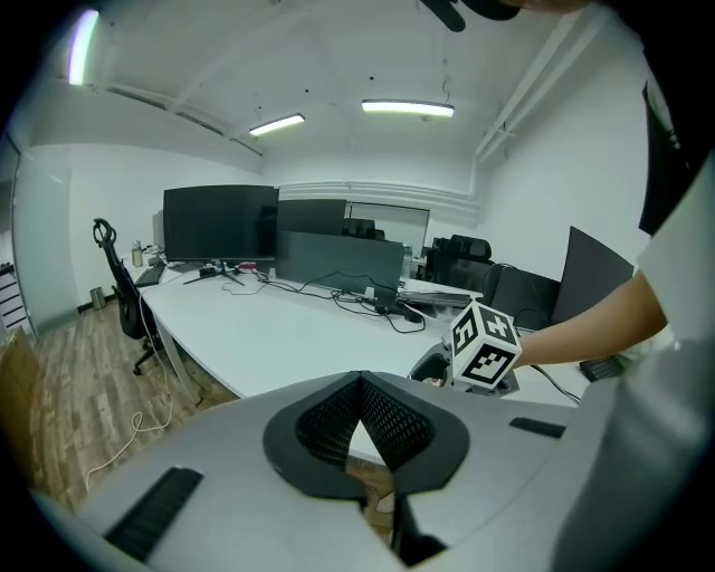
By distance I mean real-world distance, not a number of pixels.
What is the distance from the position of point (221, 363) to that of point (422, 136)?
4109 millimetres

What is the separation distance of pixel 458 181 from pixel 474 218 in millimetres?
799

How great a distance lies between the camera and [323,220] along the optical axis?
946mm

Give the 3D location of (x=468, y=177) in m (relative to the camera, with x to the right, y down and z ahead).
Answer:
(2.137, -2.112, 2.533)

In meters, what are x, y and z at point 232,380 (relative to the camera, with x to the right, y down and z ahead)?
(-0.237, 0.179, 0.257)

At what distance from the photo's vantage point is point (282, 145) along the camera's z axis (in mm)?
3326

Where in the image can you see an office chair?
(122, 301)

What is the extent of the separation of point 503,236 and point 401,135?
2.654m

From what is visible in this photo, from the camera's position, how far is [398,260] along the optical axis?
679 millimetres

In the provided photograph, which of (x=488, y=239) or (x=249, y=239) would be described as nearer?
(x=249, y=239)

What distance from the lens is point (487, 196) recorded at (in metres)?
2.490

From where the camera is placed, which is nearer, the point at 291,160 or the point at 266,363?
the point at 266,363

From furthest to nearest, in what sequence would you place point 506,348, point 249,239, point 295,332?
point 249,239 > point 295,332 > point 506,348

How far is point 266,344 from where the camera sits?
1.241ft

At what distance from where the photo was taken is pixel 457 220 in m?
3.003

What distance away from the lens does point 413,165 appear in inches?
109.11

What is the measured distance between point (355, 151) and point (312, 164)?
106.0 centimetres

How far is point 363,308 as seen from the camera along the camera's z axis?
2.120ft
